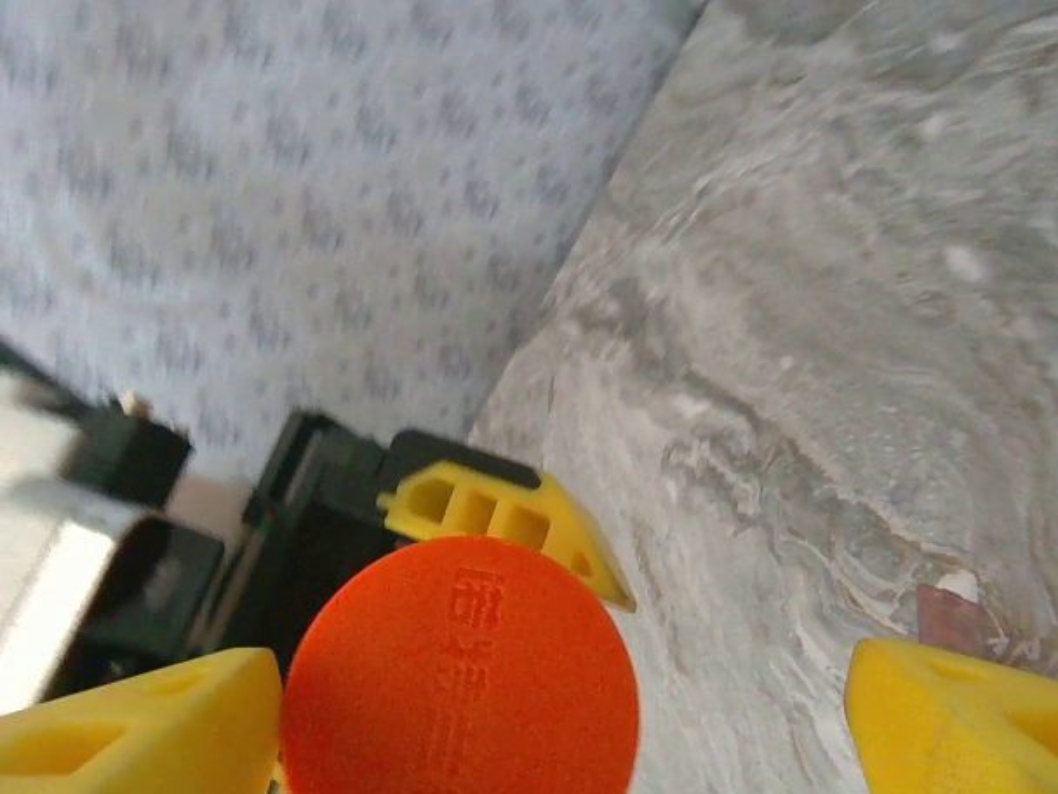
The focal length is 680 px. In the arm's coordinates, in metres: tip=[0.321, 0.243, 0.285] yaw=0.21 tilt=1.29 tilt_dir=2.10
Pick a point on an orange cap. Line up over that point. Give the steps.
Orange cap: at (460, 688)
Going straight down, the gripper lands at: (566, 676)
Offset right in the image ≈ -0.010 m
Offset up in the image ≈ -0.001 m
Image right, in the arm's axes = (cos(yaw), sin(yaw)) = (cos(0.21), sin(0.21)) = (0.978, 0.208)
Image up, in the arm's axes = (-sin(yaw), cos(yaw)) = (-0.208, 0.978)
Move = offset right · image right + offset up · image up = -0.010 · (0.978, 0.208) + (-0.001) · (-0.208, 0.978) = (-0.010, -0.003) m
Goal = tip + move = (0.321, 0.243) + (-0.010, -0.003) = (0.311, 0.240) m
Distance to move = √((-0.010)² + (-0.003)²) = 0.010 m
Lined up before moving (within 0.02 m)? 0.010 < 0.02, so yes
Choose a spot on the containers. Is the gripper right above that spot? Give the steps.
Containers: at (949, 613)
Going straight down, the gripper lands at: (566, 676)
Offset right in the image ≈ -0.017 m, after correcting for the viewing angle (in raw pixels, the point is right of the landing spot)
Offset up in the image ≈ 0.078 m
Image right, in the arm's axes = (cos(yaw), sin(yaw)) = (cos(0.21), sin(0.21)) = (0.978, 0.208)
Image up, in the arm's axes = (-sin(yaw), cos(yaw)) = (-0.208, 0.978)
Move = offset right · image right + offset up · image up = -0.017 · (0.978, 0.208) + 0.078 · (-0.208, 0.978) = (-0.033, 0.073) m
Goal = tip + move = (0.321, 0.243) + (-0.033, 0.073) = (0.288, 0.316) m
Distance to move = √((-0.033)² + 0.073²) = 0.080 m
Lined up (within 0.02 m)? 0.080 ≥ 0.02, so no
